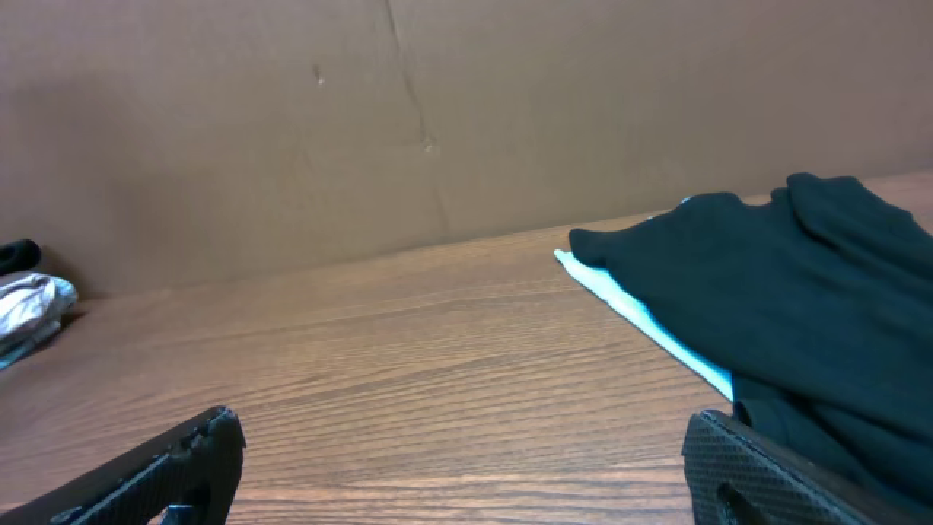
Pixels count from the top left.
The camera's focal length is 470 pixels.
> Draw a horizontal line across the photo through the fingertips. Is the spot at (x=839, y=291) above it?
Yes.
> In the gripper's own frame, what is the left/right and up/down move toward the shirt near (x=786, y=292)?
Right 25.5cm / down 10.6cm.
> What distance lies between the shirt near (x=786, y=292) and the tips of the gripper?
Approx. 37.8cm.
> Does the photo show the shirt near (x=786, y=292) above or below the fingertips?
Above.
